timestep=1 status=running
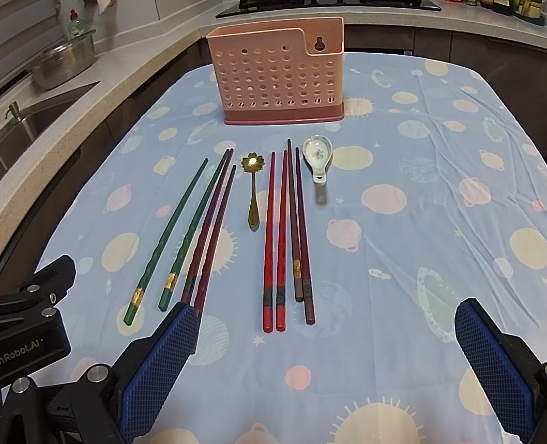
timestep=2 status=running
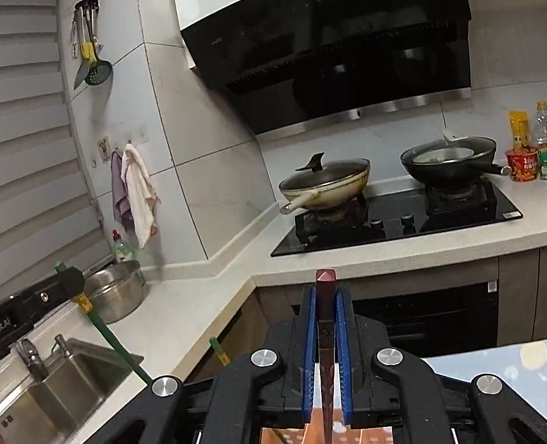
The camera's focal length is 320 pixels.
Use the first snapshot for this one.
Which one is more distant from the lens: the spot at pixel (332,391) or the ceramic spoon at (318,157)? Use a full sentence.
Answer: Of the spot at pixel (332,391) and the ceramic spoon at (318,157), the more distant from the viewpoint is the ceramic spoon at (318,157).
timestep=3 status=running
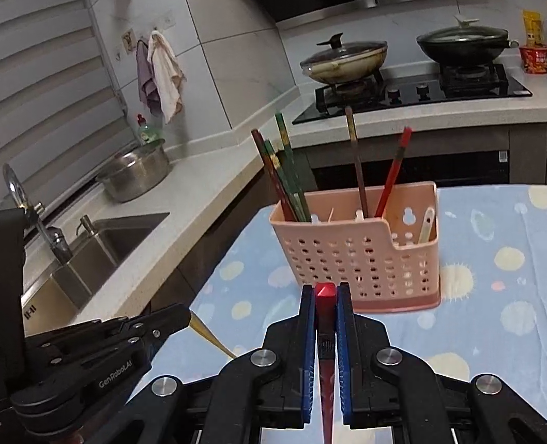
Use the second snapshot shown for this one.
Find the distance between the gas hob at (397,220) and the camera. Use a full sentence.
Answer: The estimated depth of the gas hob at (397,220) from the camera is 926 mm.
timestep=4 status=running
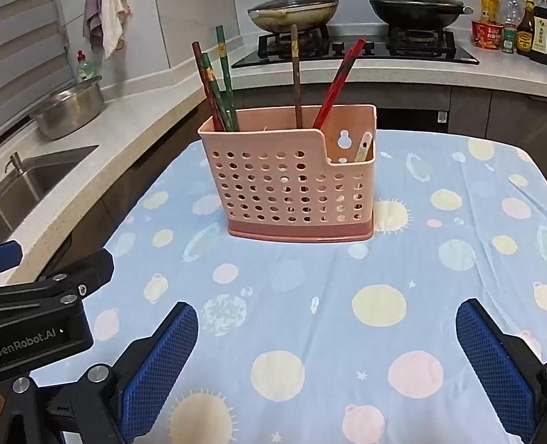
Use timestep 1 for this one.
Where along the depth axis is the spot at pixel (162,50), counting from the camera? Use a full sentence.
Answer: The depth of the spot at pixel (162,50) is 725 mm.
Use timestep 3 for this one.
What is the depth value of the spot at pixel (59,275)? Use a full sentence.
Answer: The spot at pixel (59,275) has a depth from the camera of 782 mm.
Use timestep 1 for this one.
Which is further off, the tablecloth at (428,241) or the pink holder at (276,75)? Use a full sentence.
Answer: Of the two, the tablecloth at (428,241) and the pink holder at (276,75), the farther is the pink holder.
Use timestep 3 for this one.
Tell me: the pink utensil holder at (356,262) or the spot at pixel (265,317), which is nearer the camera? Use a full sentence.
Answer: When the pink utensil holder at (356,262) and the spot at pixel (265,317) are compared by distance to the camera, the closer is the pink utensil holder at (356,262).
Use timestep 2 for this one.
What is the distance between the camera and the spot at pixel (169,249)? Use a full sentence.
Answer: From the look of it, the spot at pixel (169,249) is 1024 mm from the camera.
